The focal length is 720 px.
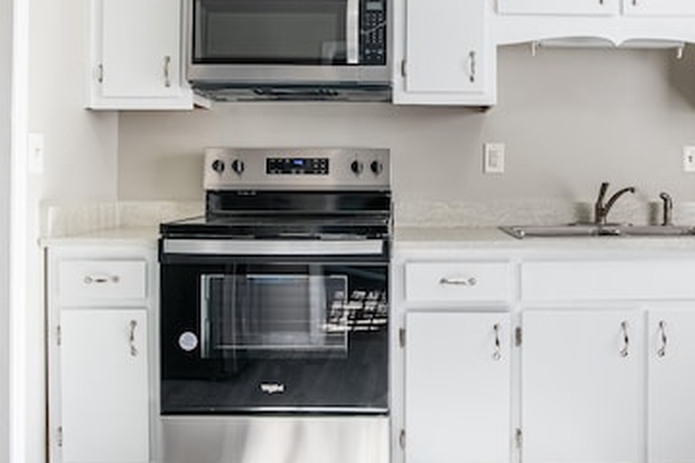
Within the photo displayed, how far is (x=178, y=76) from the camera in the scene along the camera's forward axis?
2.79 meters

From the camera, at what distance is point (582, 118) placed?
294 cm

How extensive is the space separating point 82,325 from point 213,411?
531 mm

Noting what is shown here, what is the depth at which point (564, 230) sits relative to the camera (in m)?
2.78

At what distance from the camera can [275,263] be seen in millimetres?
2411

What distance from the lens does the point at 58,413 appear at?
2.56 meters

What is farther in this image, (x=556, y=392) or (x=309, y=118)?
(x=309, y=118)

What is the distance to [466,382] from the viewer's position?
2.45 metres

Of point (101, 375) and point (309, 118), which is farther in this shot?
point (309, 118)

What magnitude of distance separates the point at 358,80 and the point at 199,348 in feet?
3.54

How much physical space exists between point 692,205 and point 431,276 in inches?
50.5

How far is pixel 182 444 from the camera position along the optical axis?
249 centimetres

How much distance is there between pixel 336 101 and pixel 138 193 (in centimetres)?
93

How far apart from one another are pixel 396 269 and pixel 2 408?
4.25 feet

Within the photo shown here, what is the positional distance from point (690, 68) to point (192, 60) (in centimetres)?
203

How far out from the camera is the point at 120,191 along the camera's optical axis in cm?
313

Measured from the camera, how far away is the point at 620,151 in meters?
2.94

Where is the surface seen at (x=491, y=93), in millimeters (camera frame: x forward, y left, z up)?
(2683, -548, 526)

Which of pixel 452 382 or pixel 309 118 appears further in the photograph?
pixel 309 118

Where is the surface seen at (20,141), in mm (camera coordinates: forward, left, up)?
(2344, 1025, 288)

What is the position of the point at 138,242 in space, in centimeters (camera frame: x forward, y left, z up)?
(249, 70, -3)
